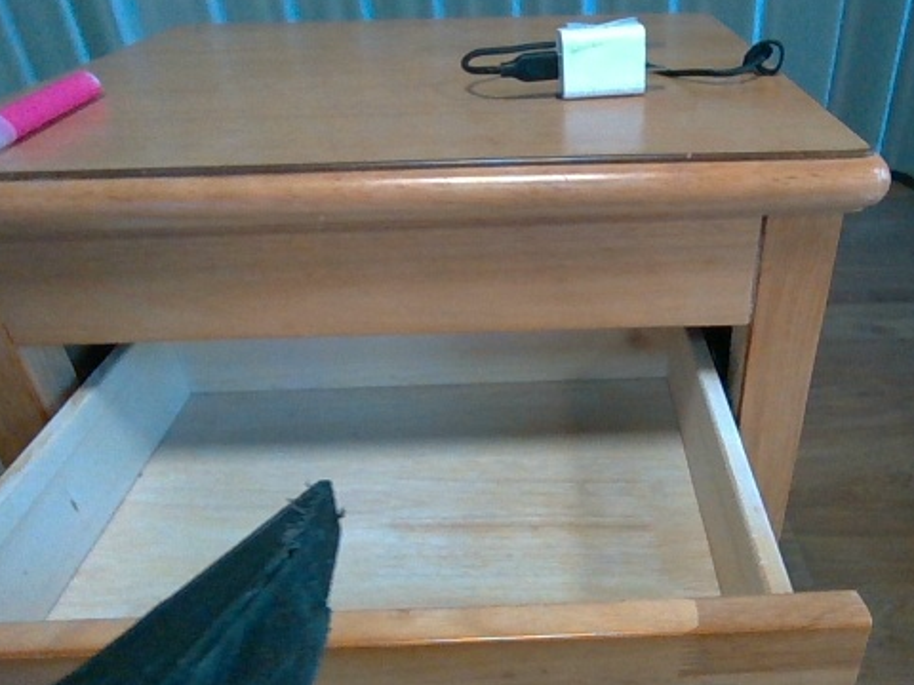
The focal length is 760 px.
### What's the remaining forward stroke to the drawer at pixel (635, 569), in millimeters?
200

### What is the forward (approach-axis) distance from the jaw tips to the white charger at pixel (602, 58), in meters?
0.366

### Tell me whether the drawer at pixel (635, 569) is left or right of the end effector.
right

